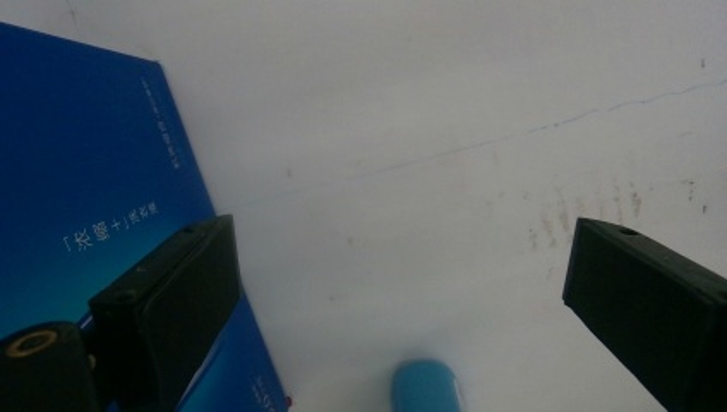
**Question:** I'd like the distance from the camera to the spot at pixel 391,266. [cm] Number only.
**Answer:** 24.4

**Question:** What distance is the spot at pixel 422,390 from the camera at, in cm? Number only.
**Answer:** 24.7

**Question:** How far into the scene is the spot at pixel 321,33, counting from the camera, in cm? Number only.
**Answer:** 21.0

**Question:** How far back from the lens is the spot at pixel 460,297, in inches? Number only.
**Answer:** 9.8

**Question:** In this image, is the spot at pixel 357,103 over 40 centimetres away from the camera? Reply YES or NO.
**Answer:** NO

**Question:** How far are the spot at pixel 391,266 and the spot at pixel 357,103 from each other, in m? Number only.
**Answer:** 0.106

